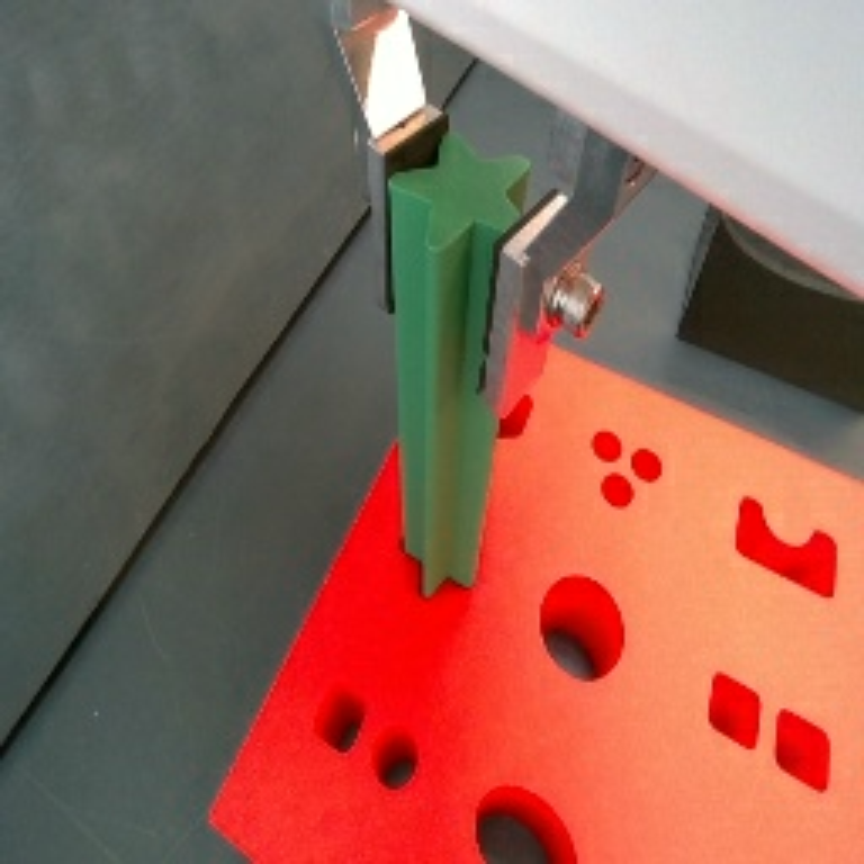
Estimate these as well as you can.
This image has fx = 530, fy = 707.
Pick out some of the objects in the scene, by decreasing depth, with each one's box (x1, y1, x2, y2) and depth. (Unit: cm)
- black box: [678, 213, 864, 412]; 33.2 cm
- red board with holes: [213, 351, 864, 864]; 22.0 cm

